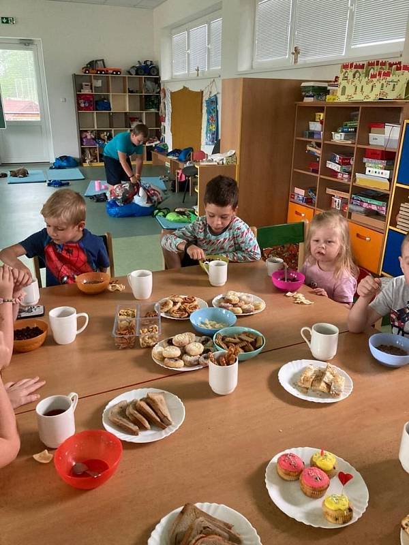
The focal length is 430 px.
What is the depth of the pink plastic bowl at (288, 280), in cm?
174.6
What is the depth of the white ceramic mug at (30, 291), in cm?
157.2
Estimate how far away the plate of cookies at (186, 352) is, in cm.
125.5
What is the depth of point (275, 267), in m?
1.874
